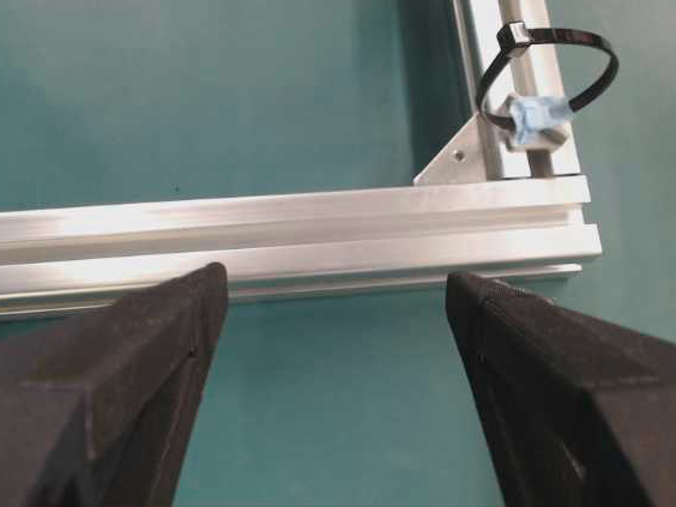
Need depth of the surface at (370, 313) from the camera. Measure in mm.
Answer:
279 mm
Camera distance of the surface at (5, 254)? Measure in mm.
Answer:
249 mm
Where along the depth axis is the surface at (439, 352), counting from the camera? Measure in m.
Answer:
0.28 m
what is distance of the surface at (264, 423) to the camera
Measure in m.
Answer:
0.26 m
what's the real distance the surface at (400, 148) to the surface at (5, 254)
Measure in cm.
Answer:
15 cm
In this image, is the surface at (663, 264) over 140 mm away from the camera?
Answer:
Yep
